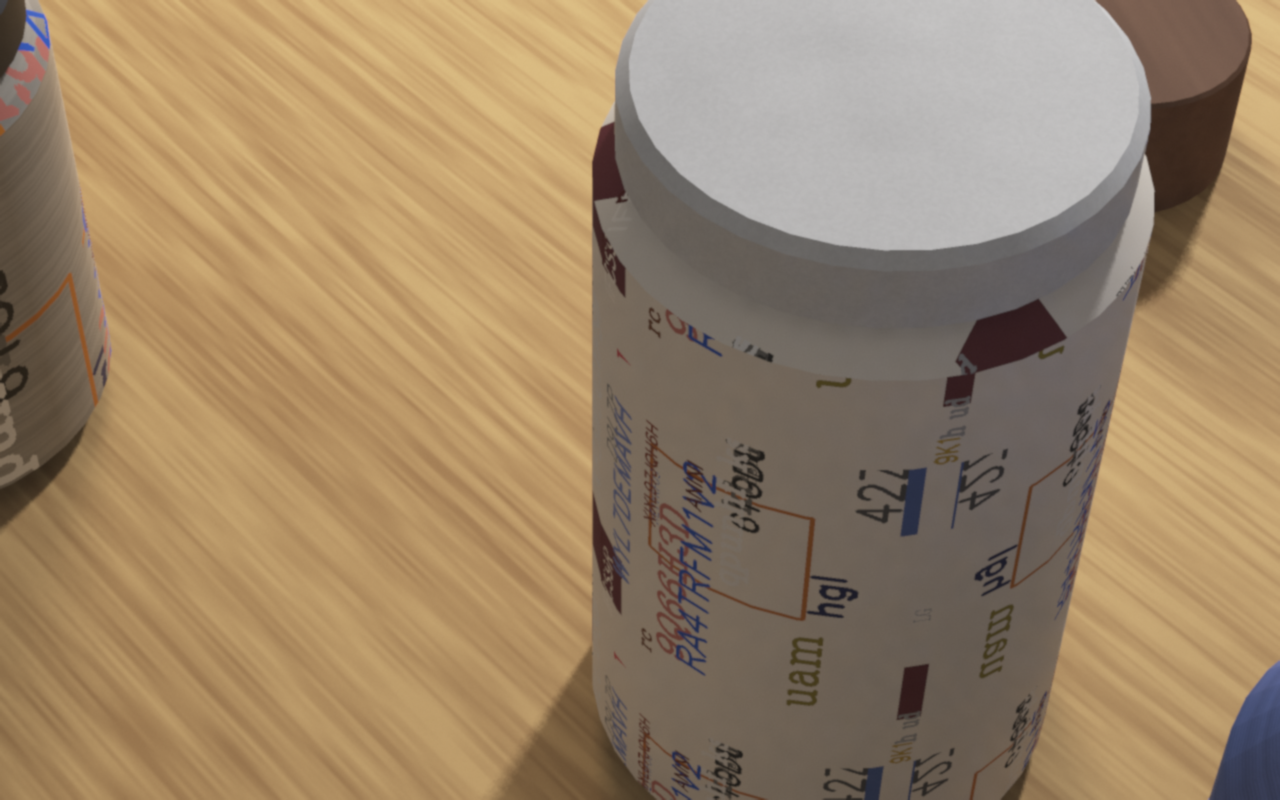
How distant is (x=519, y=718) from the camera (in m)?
0.475

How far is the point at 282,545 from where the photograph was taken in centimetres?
50.3

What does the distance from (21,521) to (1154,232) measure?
25.0 cm

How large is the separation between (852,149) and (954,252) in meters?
0.024

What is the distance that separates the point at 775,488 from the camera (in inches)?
14.91

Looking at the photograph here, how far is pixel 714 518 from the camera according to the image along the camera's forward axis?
39.0 cm

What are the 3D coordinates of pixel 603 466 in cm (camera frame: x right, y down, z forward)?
(-0.6, 1.1, 41.5)

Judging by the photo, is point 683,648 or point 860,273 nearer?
point 860,273

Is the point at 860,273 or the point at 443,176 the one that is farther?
the point at 443,176

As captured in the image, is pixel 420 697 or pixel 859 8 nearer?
pixel 859 8

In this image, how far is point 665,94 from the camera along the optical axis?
368mm

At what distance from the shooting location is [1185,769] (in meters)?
0.470

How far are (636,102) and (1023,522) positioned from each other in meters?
0.089

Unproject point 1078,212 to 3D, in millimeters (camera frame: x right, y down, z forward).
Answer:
(60, -26, 353)

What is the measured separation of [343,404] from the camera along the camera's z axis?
1.732 feet

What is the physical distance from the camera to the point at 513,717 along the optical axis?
47.6cm

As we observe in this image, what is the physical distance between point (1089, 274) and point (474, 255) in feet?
0.710
